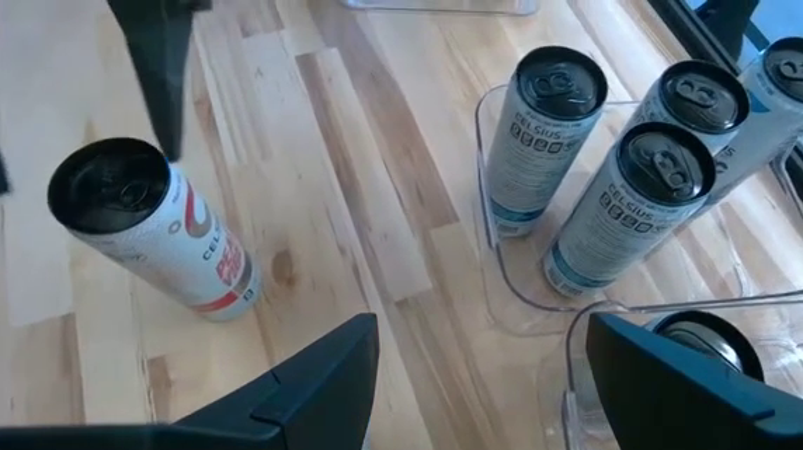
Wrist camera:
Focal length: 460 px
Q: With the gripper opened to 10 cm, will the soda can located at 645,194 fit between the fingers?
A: yes
